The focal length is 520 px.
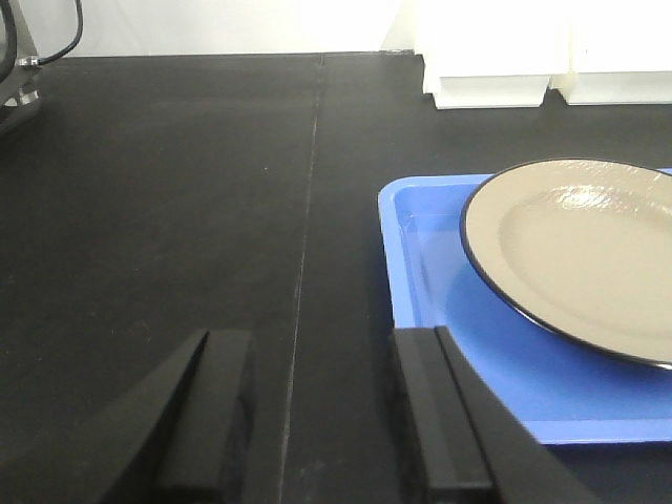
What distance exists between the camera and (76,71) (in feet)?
2.657

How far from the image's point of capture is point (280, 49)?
0.835 metres

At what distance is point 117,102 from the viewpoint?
721mm

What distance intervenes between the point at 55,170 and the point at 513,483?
621 mm

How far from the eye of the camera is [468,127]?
2.027 feet

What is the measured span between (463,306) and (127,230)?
314 millimetres

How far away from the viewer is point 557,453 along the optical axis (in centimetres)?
30.4

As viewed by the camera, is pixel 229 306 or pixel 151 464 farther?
pixel 229 306

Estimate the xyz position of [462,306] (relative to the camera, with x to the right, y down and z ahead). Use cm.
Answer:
(10.8, 6.0, 40.2)

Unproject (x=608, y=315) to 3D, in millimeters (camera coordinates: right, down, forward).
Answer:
(204, 62, 374)

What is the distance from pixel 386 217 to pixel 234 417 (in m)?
0.366

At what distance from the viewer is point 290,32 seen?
817mm

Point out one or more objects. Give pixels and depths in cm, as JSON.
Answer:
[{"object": "disk", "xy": [576, 253], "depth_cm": 42.2}, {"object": "tray", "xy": [420, 235], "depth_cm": 46.7}]

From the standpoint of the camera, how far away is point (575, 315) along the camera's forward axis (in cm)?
37.4

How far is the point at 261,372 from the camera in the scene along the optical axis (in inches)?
14.25

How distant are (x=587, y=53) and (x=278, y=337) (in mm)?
488

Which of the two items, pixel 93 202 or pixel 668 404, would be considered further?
pixel 93 202

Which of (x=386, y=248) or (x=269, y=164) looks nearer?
(x=386, y=248)
